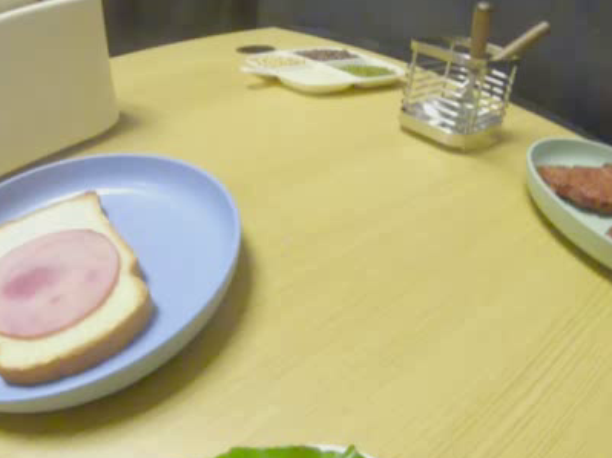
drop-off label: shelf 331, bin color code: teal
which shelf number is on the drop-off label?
the label says shelf 331.

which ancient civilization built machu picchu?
the inca

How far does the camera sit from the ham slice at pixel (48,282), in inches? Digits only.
9.3

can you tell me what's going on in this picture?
a light wood table is set with a blue plate holding bread and a round pink slice of meat, plus a metal utensil holder, a divided white tray and another dish of food off to the right.

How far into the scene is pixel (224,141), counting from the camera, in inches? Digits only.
17.4

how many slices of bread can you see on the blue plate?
just one

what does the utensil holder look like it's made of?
shiny metal

